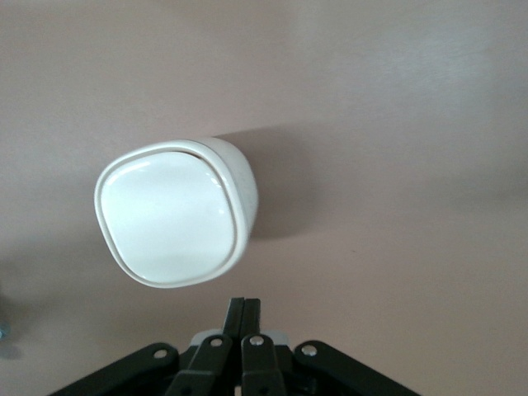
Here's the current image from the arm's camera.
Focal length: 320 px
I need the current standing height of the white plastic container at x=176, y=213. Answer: 13.9cm.
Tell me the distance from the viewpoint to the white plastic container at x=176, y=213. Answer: 27.4cm.
